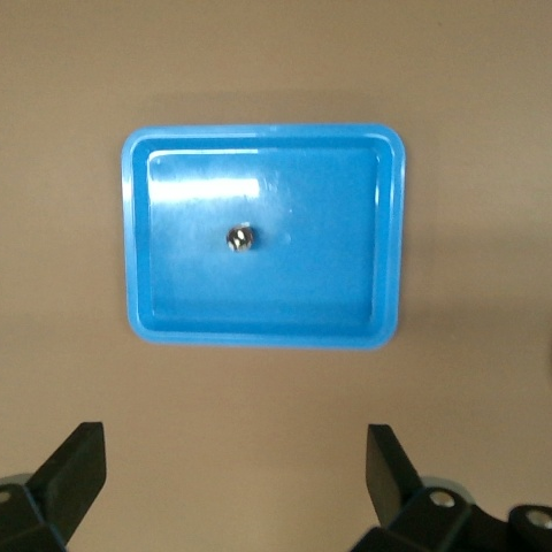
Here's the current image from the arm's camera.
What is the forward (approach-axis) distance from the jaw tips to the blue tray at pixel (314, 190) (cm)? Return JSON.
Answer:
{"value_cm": 39.7}
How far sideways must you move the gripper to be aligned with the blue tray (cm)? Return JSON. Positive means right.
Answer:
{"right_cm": 7.2}
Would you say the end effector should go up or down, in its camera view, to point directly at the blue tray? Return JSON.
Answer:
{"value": "up"}
